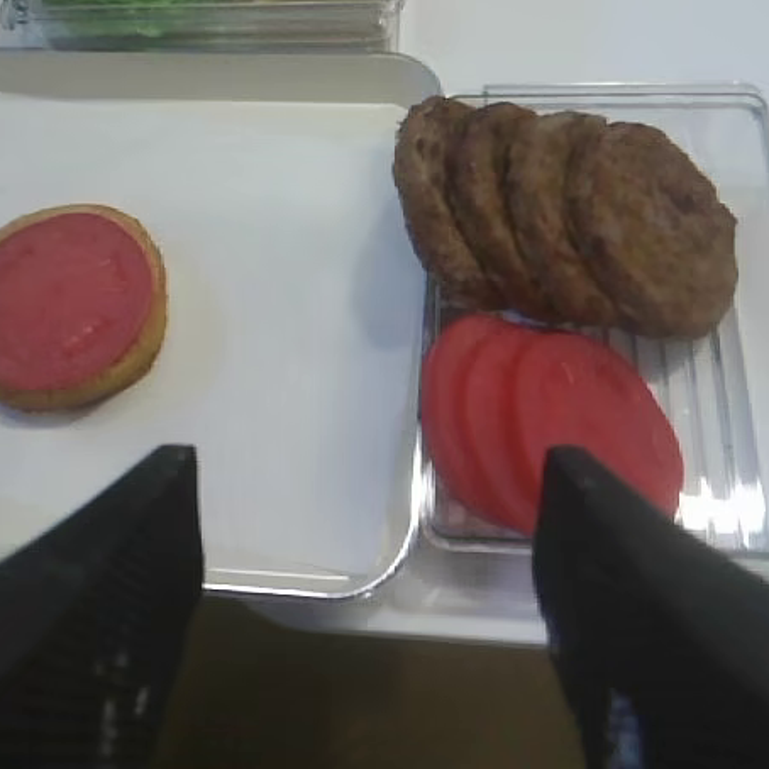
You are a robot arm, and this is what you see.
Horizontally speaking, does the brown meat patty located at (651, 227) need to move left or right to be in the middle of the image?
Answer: left
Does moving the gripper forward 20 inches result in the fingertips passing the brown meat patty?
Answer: yes
